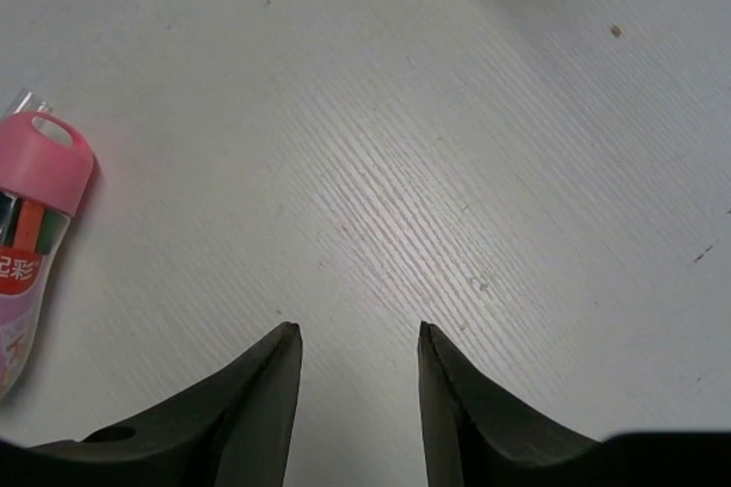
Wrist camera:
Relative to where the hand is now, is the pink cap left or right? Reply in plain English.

Hmm, left.

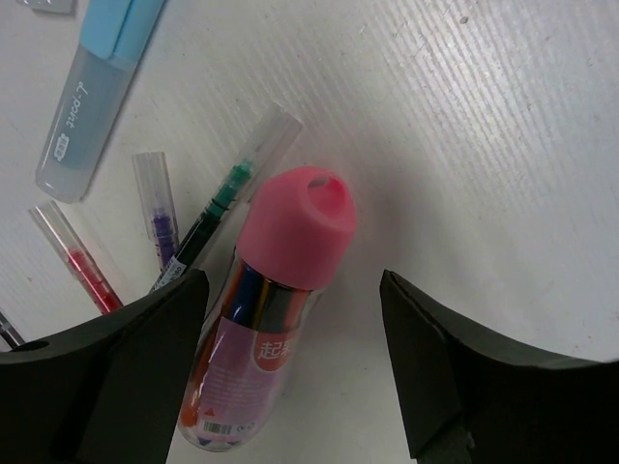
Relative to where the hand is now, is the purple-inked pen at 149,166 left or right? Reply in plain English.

Hmm, left.

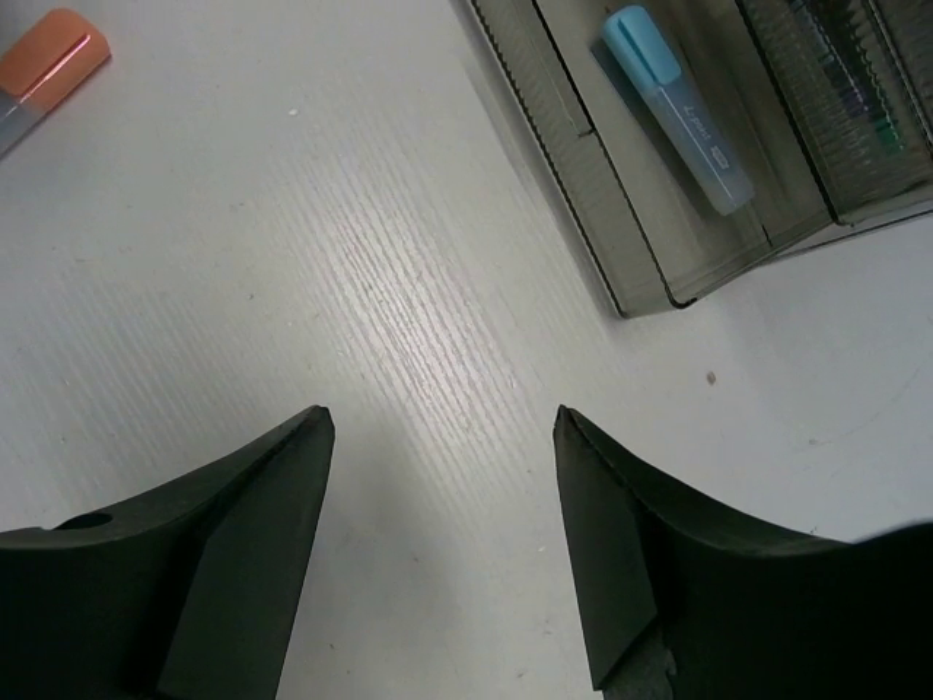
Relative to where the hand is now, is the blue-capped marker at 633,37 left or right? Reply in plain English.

Hmm, right.

